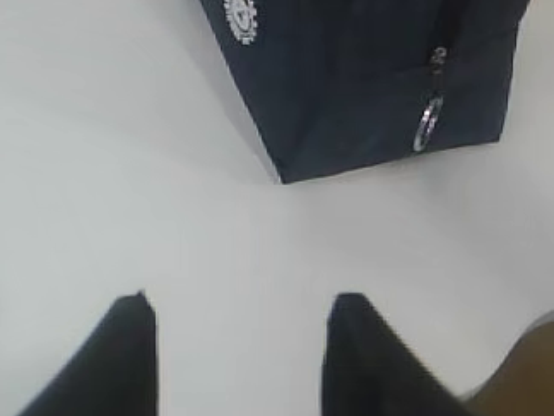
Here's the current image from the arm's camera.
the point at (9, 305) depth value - 398 millimetres
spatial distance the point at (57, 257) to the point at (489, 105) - 230 millimetres
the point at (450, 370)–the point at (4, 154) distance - 249 millimetres
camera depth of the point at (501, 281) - 429 millimetres
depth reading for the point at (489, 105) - 433 millimetres
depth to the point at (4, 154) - 439 millimetres
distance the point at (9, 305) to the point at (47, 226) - 44 millimetres
